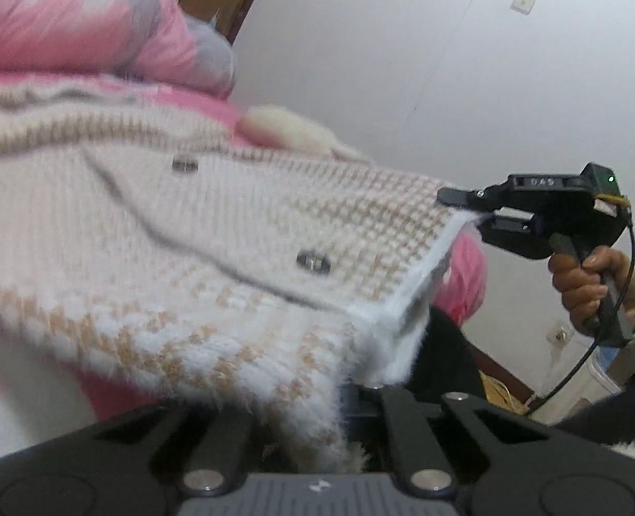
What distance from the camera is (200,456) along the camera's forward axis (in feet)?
0.215

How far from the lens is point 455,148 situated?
145.9 cm

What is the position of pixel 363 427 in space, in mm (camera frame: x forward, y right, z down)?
(92, 12, 43)

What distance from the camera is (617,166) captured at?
1114mm

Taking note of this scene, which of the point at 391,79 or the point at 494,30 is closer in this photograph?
the point at 494,30

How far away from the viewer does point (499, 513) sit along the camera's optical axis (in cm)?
4.6

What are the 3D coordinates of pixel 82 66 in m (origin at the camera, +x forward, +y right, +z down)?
(0.668, -0.519, -0.431)

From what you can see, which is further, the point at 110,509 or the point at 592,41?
the point at 592,41

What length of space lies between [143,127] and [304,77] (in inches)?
64.48

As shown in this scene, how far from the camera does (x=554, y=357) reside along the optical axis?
132.7 centimetres

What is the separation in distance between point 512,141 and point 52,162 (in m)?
1.501

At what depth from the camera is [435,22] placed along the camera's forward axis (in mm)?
1418

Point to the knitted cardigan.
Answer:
[170,233]

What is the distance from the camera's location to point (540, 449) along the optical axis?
0.200 ft

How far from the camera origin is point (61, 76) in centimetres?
60.5

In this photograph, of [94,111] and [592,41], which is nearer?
[94,111]

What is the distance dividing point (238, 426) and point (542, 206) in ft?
1.154

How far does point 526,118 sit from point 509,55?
0.281 m
